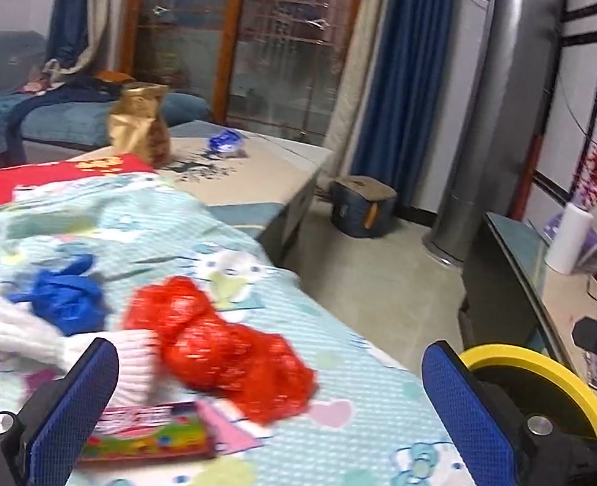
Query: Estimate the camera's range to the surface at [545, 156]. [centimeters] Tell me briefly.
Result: That's 158.6 cm.
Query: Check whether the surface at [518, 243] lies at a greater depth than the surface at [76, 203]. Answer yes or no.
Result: Yes.
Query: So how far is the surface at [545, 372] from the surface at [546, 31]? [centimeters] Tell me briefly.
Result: Around 176.9 cm.
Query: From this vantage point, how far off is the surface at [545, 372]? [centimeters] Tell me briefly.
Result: 41.6 cm from the camera.
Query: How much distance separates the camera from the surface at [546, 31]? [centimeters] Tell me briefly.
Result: It's 134.3 cm away.
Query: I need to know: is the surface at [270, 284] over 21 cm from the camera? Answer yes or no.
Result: Yes.
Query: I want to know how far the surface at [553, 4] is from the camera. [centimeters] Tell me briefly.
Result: Approximately 127.4 cm.
